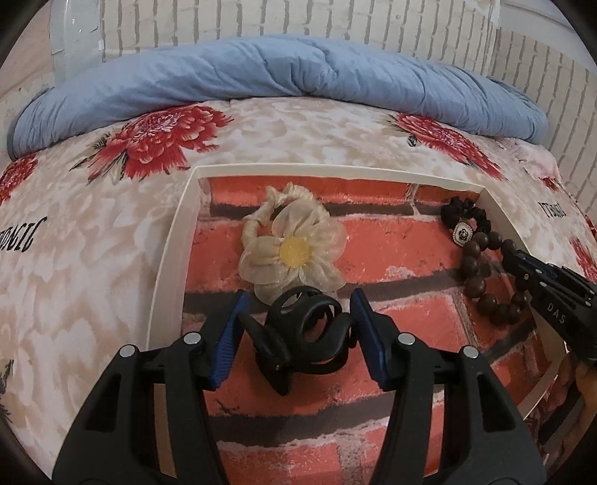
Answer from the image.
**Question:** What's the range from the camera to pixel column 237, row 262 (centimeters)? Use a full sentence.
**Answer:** The range from the camera to pixel column 237, row 262 is 15.4 centimeters.

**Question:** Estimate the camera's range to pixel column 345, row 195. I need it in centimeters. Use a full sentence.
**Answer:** The range from the camera to pixel column 345, row 195 is 20.7 centimeters.

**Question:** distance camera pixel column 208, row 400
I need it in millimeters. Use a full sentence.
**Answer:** The range from the camera to pixel column 208, row 400 is 94 millimeters.

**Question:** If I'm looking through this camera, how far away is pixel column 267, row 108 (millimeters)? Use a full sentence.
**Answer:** Relative to the camera, pixel column 267, row 108 sits at a depth of 366 millimeters.

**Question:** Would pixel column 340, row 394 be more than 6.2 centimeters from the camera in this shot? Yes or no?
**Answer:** Yes

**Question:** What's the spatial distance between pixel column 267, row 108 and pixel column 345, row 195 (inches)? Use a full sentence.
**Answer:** The estimated distance from pixel column 345, row 195 to pixel column 267, row 108 is 10.5 inches.

